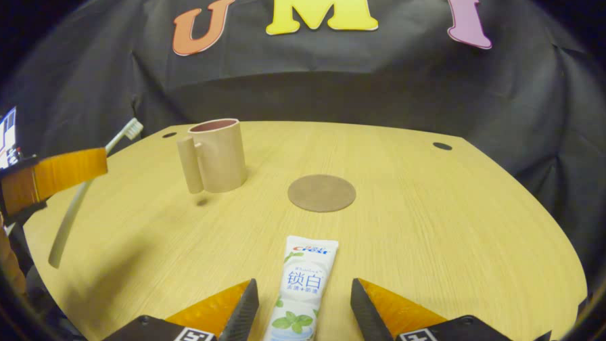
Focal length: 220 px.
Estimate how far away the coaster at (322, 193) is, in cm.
30.9
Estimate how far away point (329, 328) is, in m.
0.135
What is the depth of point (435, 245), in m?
0.204
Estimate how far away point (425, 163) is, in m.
0.387
